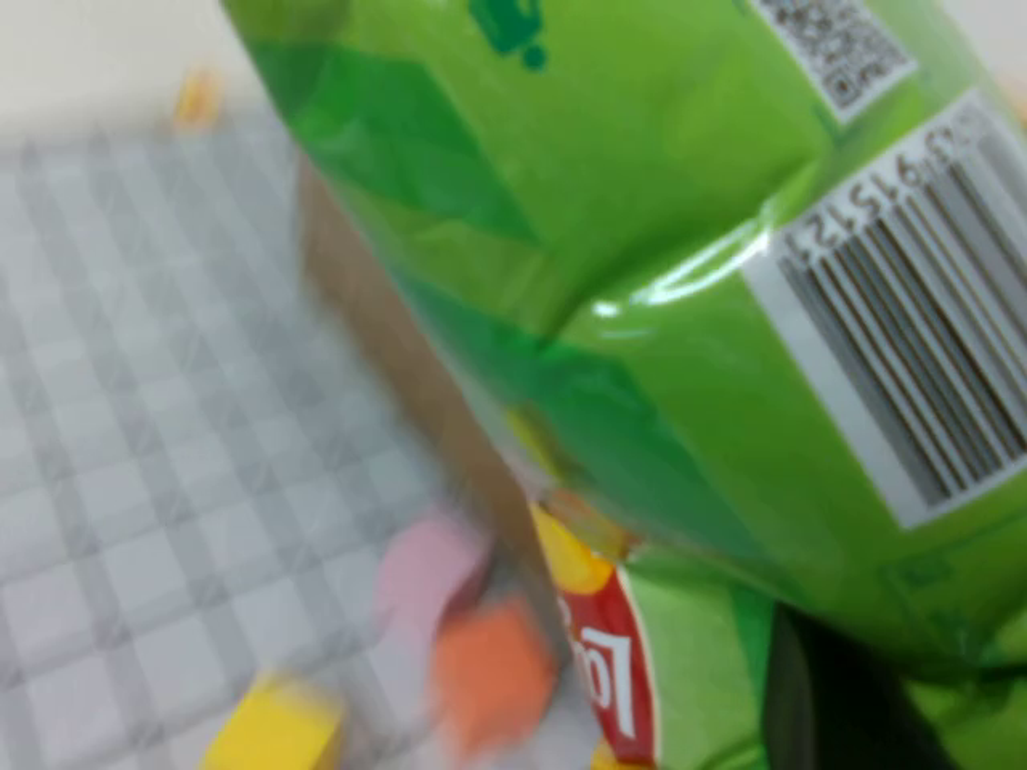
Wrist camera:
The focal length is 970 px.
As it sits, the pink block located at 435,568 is 37 millimeters tall.
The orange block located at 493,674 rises 35 millimeters from the table.
